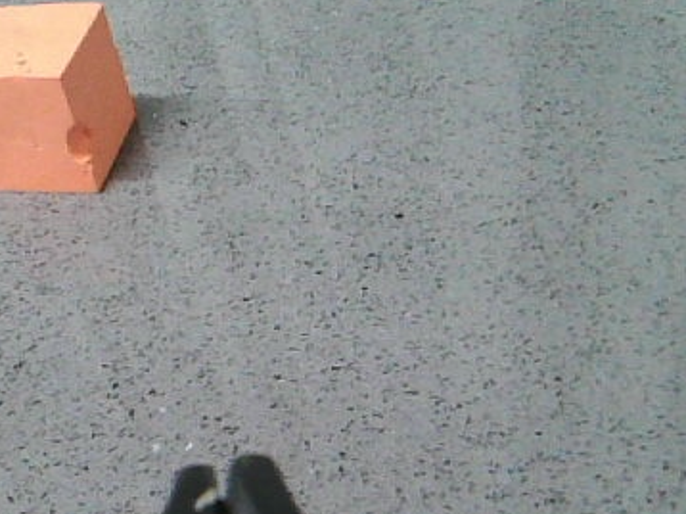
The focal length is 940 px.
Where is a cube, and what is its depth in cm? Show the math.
Position in the image: (39, 100)
Endpoints: (30, 6), (42, 190)
Apparent size = sqrt((42 - 30)**2 + (190 - 6)**2) = 184 px
Physical size ~ 8.3 cm
Depth = focal length * physical size / apparent size = 940 * 8.3 / 184 = 42.4 cm
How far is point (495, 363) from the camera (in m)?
0.322
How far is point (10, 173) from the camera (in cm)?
43.4
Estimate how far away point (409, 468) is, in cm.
29.9
